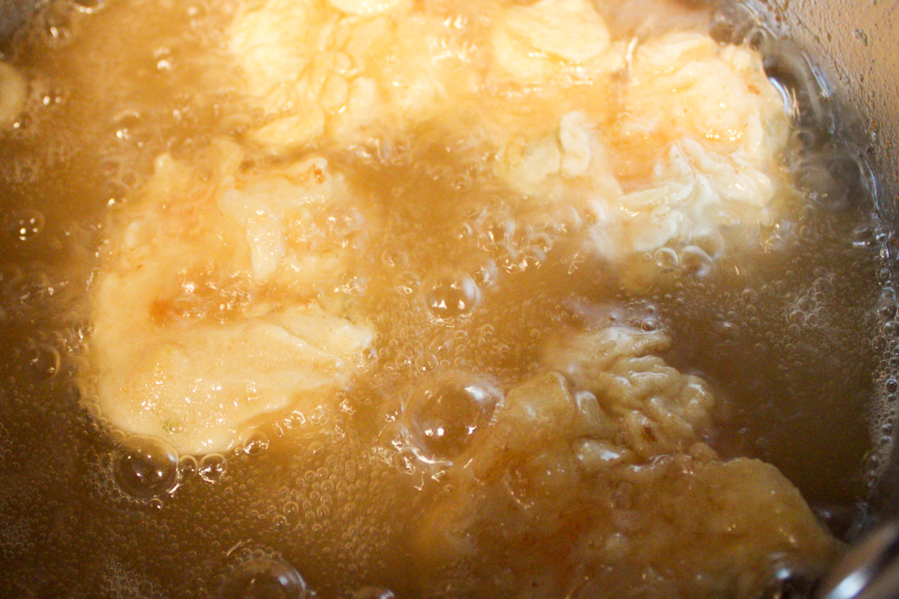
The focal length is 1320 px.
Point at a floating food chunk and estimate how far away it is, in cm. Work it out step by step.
Location: (604, 516)
Endpoints: (413, 550), (788, 483)
Size in pixels = √((788 − 413)² + (550 − 483)²) = 381 px
Real size ≈ 5.3 cm
Distance = focal length × real size ÷ size in pixels = 1320 × 5.3 ÷ 381 = 18.4 cm
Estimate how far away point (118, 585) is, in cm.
18.8
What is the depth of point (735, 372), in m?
0.203
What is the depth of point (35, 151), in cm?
22.6
